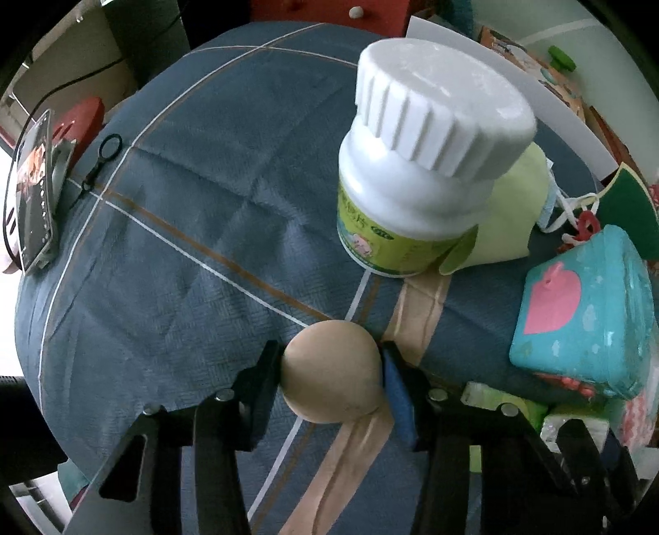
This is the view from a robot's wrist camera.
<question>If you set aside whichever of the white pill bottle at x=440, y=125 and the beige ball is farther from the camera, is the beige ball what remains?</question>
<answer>No</answer>
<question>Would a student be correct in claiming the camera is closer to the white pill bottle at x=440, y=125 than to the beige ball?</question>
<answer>Yes</answer>
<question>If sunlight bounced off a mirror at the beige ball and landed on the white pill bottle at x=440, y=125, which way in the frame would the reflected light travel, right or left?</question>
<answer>Right</answer>
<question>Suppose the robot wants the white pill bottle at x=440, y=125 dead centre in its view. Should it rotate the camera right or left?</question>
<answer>Right</answer>
